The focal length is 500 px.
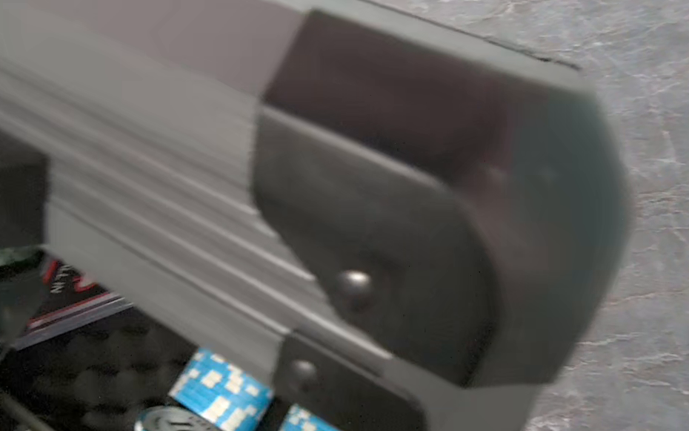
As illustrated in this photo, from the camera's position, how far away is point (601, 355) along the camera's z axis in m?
0.263

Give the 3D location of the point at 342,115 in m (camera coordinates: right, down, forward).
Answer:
(-0.001, -0.011, 0.064)

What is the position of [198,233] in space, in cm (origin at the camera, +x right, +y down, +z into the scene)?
(-2.4, 0.3, 7.9)

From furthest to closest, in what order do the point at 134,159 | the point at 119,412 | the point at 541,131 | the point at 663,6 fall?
the point at 663,6 > the point at 119,412 > the point at 134,159 > the point at 541,131

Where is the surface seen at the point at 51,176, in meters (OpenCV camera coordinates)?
(-0.055, -0.007, 0.090)

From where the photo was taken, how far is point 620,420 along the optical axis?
0.809 ft

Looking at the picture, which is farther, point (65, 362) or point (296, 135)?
point (65, 362)

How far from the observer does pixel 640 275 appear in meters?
0.287

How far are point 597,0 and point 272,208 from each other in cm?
41.3

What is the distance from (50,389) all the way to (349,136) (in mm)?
236

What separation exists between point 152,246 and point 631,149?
32.7cm

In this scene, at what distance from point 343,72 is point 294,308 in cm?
3.2

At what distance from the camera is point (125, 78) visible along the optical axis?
0.258ft

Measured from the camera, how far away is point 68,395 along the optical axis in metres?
0.225

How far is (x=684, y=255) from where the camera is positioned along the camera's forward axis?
29.3 cm

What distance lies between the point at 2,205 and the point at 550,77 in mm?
91

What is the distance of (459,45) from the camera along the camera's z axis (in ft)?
0.212

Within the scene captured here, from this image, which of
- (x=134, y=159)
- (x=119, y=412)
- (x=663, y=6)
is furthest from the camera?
(x=663, y=6)

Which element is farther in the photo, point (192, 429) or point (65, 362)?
point (65, 362)

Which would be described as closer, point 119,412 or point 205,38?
point 205,38

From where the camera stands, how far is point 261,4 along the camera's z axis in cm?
7.0

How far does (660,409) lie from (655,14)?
27.3 centimetres

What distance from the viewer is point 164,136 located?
0.078 metres
